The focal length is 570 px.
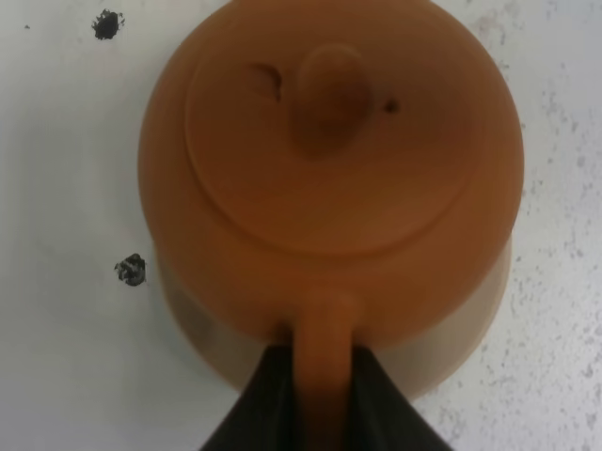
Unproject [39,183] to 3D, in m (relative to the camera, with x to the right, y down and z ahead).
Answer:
(-0.086, -0.013, 0.192)

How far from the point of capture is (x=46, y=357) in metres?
0.191

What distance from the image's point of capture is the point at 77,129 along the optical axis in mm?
189

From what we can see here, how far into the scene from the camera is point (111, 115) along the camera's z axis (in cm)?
18.8

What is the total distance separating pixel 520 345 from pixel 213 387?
96 mm

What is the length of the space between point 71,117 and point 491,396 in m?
0.161

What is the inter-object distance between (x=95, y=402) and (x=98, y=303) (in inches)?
1.28

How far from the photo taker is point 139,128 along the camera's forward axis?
18.7 cm

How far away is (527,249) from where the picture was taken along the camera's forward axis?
0.577 feet

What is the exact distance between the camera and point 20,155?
7.56 inches

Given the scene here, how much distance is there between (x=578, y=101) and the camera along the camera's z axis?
0.565ft

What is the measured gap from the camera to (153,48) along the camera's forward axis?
0.186 metres

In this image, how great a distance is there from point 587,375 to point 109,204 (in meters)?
0.159

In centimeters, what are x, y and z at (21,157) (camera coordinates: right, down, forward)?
(-9.3, -2.1, 19.2)

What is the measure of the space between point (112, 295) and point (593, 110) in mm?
160

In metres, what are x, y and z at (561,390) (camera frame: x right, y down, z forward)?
(0.079, 0.051, 0.175)

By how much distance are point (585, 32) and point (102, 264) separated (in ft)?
0.545

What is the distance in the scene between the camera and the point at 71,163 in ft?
0.624
